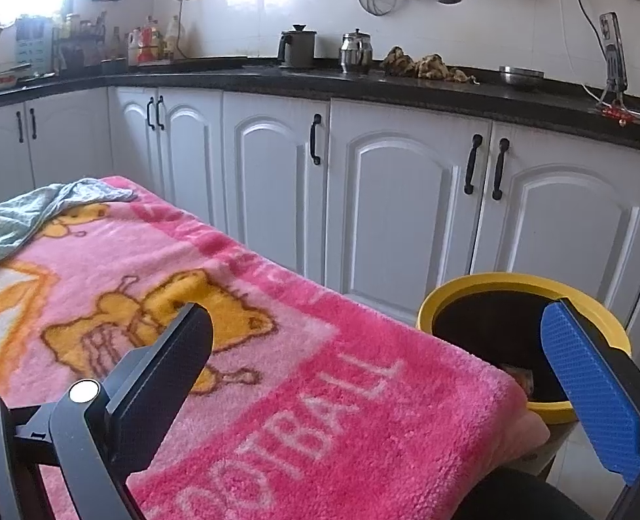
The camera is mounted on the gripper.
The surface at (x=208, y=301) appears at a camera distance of 15.9 inches.
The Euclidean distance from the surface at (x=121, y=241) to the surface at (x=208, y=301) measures 7.8 inches.
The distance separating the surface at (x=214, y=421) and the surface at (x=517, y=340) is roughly 18.5 inches.
